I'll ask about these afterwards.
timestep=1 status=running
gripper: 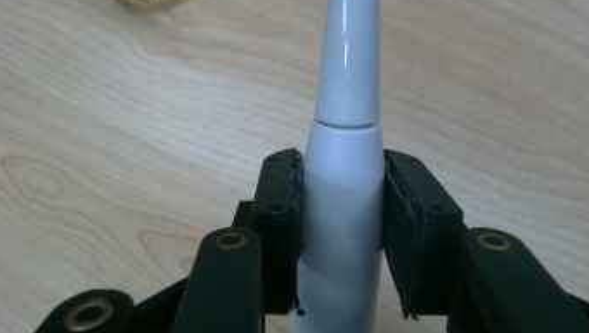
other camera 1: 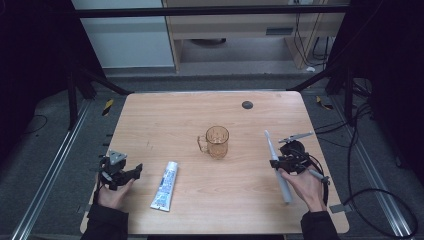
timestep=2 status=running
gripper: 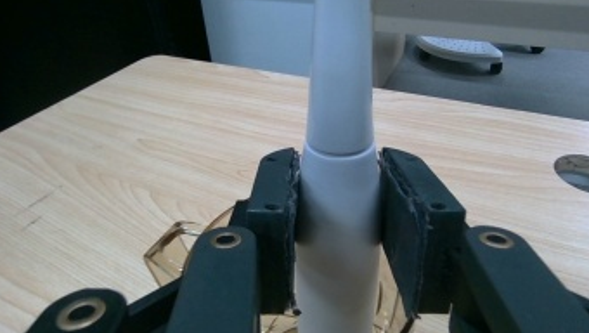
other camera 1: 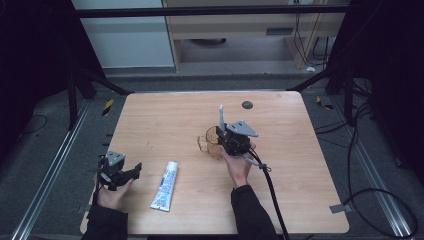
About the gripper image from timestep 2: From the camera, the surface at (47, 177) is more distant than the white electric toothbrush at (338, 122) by 26 centimeters.
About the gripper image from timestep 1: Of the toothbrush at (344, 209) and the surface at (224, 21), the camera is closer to the toothbrush at (344, 209).
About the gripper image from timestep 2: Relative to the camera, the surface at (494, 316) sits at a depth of 6 centimeters.
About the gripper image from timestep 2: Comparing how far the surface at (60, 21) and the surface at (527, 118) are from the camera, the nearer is the surface at (527, 118).
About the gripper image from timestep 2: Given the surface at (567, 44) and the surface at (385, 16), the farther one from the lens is the surface at (385, 16).
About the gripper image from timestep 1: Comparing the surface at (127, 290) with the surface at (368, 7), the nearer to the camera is the surface at (368, 7).
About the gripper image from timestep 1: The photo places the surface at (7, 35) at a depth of 24 centimeters.
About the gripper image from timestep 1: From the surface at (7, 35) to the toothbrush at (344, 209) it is 27 centimeters.
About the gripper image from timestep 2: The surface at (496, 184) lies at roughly 29 centimeters from the camera.
